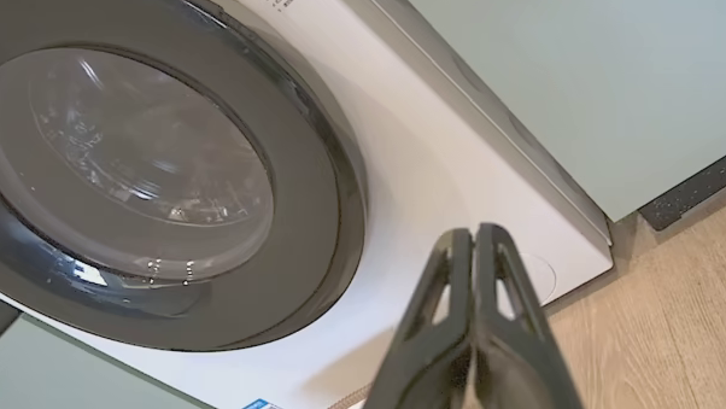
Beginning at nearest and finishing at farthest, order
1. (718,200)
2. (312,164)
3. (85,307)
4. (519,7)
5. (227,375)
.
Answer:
(519,7), (312,164), (718,200), (85,307), (227,375)

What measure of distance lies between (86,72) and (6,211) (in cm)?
22.9

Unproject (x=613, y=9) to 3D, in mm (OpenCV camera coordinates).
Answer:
(219, -171, 477)

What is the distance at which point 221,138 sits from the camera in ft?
2.03

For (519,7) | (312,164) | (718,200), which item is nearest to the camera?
(519,7)

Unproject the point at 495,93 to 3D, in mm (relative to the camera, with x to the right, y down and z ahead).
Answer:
(125, -104, 540)

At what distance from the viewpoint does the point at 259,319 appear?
0.74 m

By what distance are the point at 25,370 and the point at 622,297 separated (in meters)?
0.83

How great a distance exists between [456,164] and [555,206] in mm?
126

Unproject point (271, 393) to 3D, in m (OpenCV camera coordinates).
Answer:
(-0.126, 0.272, 0.910)

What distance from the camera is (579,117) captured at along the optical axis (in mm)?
551

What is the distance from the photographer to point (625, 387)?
1.983 feet

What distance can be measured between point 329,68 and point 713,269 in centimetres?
45.9

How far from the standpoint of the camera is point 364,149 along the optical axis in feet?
1.96

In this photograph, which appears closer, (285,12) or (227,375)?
(285,12)

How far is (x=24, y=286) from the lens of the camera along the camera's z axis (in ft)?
2.46

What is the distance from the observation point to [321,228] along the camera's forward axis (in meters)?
0.62

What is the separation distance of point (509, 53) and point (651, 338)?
1.145 ft

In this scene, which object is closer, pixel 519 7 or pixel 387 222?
pixel 519 7

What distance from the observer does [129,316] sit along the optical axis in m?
0.78

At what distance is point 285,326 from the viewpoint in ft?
2.41

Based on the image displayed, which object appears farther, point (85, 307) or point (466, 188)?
point (85, 307)

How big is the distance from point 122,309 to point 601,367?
57.1cm
